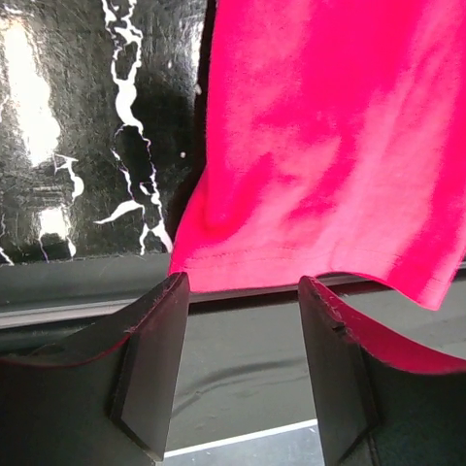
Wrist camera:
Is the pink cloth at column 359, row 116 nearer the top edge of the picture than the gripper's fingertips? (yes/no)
Yes
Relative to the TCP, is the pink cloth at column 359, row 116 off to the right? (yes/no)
Yes
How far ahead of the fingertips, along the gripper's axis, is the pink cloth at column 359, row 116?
Roughly 7.7 cm
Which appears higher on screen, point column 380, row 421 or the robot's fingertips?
The robot's fingertips
